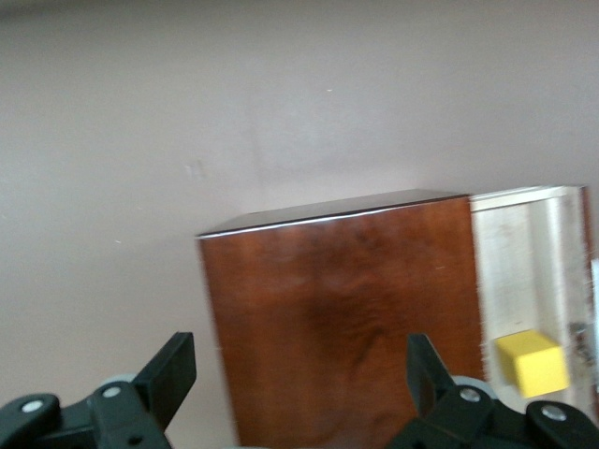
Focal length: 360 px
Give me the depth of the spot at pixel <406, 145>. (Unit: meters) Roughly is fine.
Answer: 0.52 meters
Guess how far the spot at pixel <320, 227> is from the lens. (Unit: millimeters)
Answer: 334 millimeters
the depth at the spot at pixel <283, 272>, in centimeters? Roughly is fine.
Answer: 34 centimeters
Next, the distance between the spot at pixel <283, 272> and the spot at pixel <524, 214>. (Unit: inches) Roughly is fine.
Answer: 13 inches
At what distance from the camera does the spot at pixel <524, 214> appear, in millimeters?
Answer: 453 millimeters
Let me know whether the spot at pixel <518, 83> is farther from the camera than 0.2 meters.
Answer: Yes
